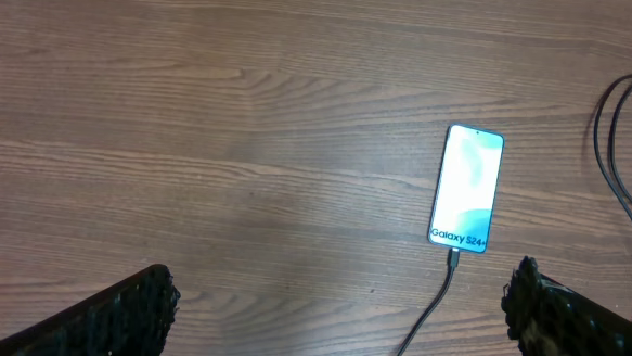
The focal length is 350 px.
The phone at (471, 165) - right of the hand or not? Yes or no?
Yes.
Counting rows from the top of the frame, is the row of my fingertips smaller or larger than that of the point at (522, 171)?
Larger.
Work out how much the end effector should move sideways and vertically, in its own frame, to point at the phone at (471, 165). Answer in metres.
Right 0.160 metres; down 0.134 metres.
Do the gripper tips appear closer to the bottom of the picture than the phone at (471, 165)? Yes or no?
Yes.
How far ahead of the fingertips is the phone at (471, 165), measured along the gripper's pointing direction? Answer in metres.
0.337 metres.
